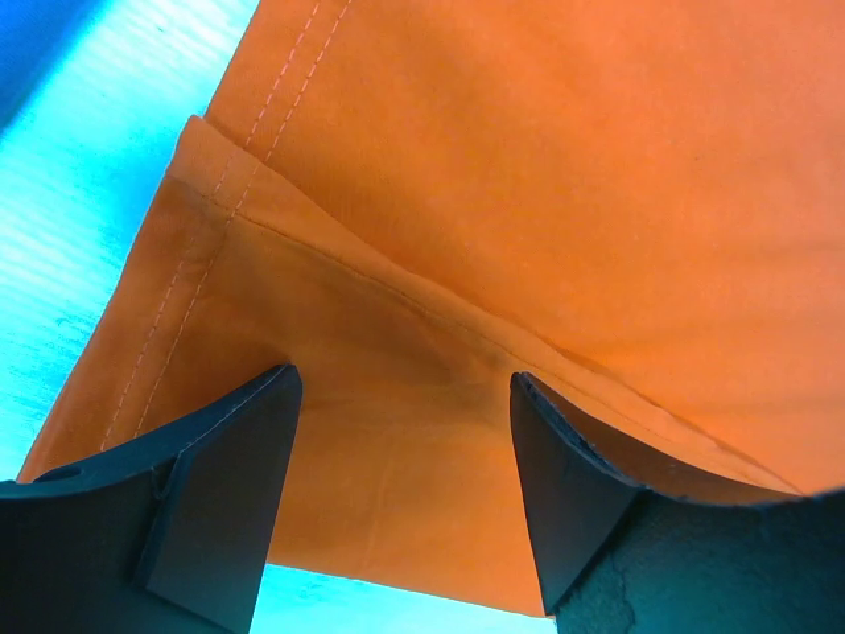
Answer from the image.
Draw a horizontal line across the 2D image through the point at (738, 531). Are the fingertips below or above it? Above
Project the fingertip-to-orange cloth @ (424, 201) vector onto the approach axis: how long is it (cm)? 4.1 cm
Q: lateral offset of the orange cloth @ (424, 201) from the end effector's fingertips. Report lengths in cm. Right: 0.6 cm
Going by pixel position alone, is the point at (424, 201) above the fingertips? Yes
